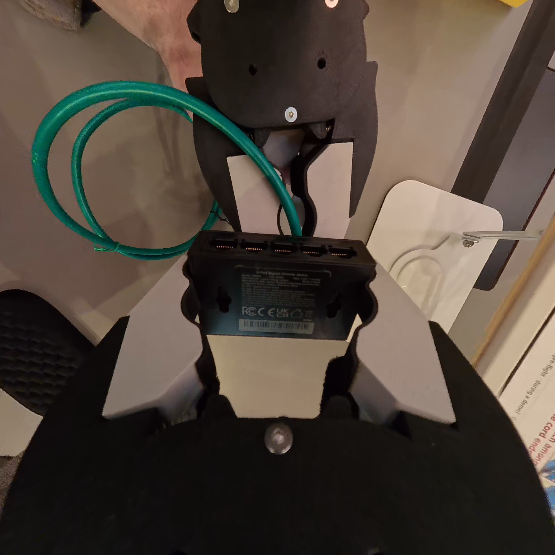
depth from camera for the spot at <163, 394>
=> Roughly 6.1 cm
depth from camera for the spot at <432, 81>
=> Roughly 25.7 cm
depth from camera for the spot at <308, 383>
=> Roughly 35.9 cm
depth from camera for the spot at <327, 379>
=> Roughly 35.7 cm
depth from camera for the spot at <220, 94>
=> Roughly 10.1 cm
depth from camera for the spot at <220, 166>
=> Roughly 11.6 cm
